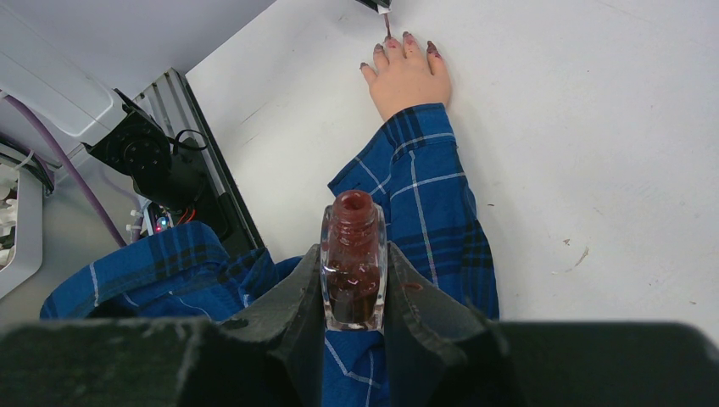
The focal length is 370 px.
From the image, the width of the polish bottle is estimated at 0.9in.
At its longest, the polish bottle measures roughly 1.9in.
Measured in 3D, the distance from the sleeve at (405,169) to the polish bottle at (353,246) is 8.5in.
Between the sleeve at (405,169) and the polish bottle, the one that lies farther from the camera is the sleeve.
